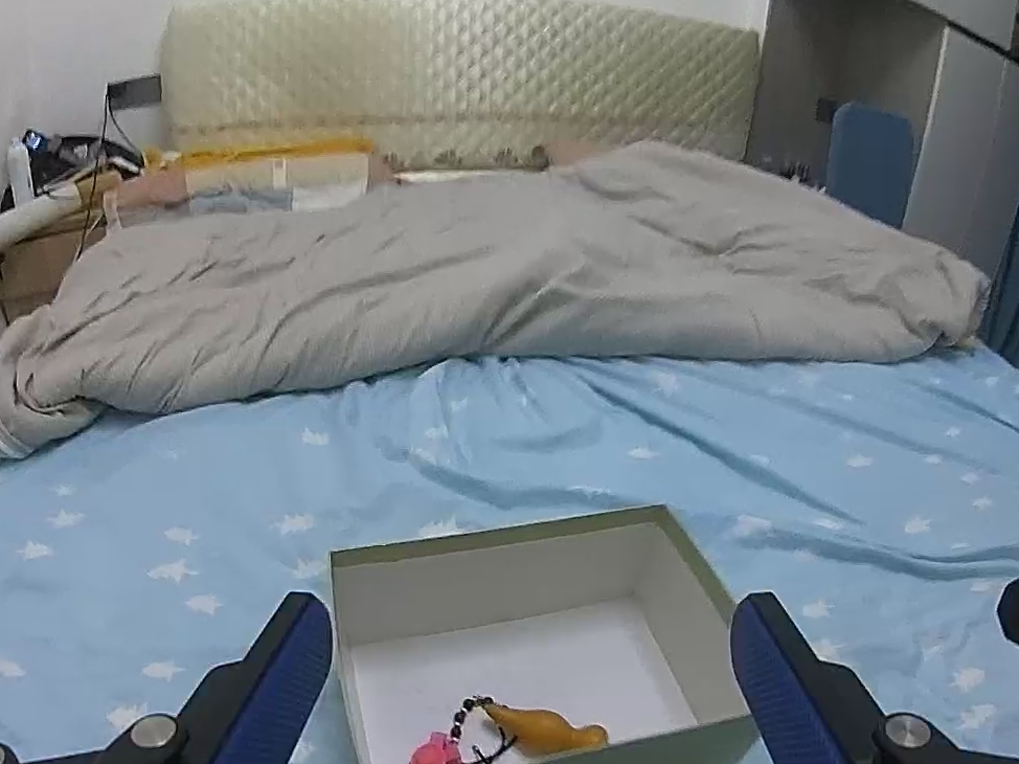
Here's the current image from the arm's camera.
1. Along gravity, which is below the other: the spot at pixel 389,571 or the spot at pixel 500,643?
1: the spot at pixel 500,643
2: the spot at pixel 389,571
1
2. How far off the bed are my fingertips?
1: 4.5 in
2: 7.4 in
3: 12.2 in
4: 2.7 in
3
